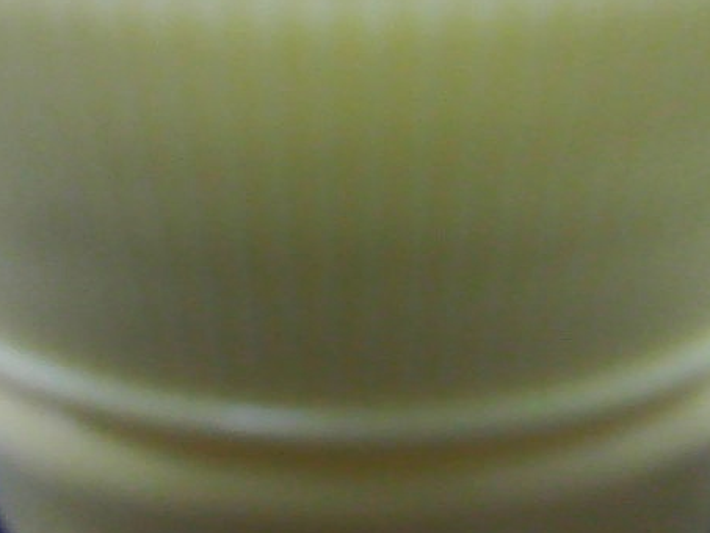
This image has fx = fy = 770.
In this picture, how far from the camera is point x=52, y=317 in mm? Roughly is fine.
65 mm, roughly.

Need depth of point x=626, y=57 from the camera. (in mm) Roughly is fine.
Estimated at 66 mm.

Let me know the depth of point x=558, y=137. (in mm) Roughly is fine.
64 mm from the camera.

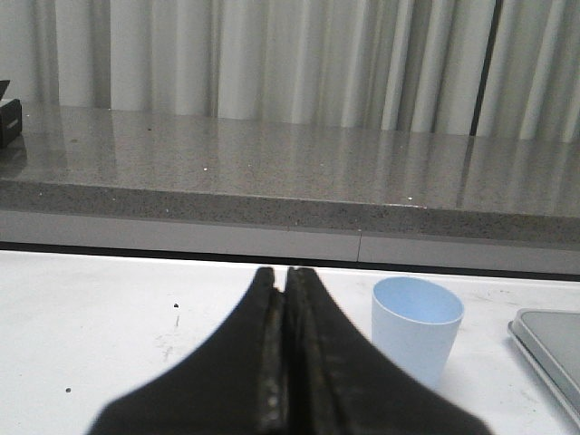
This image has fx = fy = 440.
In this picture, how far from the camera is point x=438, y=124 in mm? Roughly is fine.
1227 mm, roughly.

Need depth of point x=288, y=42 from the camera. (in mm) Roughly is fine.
Estimated at 1134 mm.

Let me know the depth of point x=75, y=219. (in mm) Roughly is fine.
585 mm from the camera.

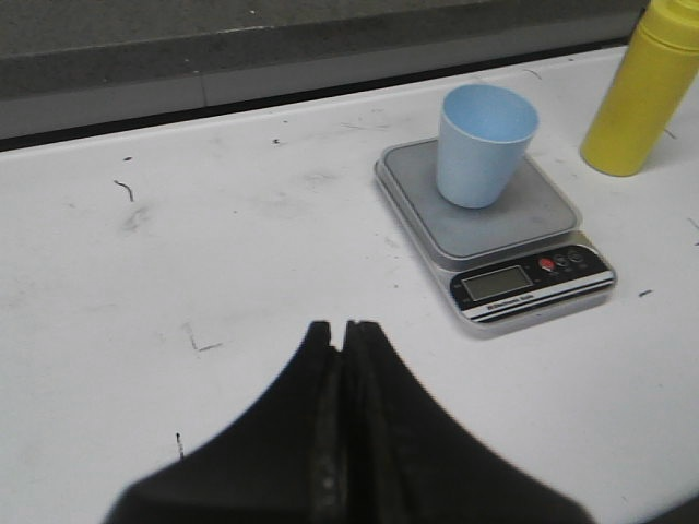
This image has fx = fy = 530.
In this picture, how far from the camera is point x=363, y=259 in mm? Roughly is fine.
466 mm, roughly.

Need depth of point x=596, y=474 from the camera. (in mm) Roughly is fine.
Estimated at 356 mm.

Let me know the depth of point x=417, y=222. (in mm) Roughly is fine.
451 mm from the camera.

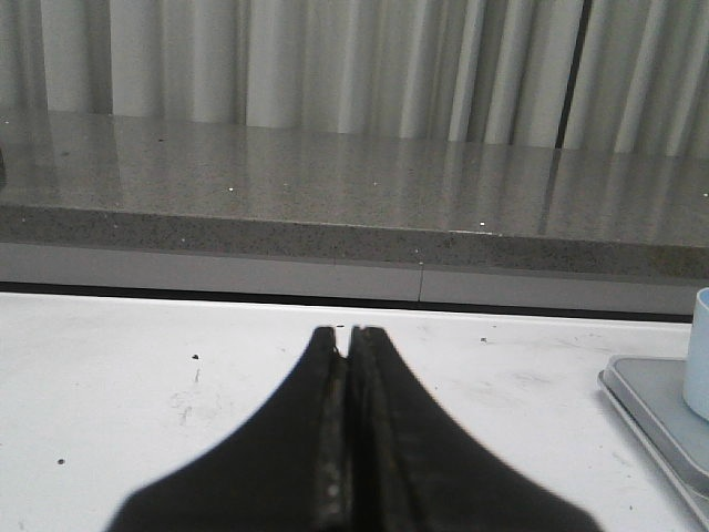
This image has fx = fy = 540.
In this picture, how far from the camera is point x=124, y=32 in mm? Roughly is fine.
1061 mm, roughly.

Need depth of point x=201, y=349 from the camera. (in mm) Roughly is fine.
Estimated at 499 mm.

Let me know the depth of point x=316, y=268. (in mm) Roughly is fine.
592 mm from the camera.

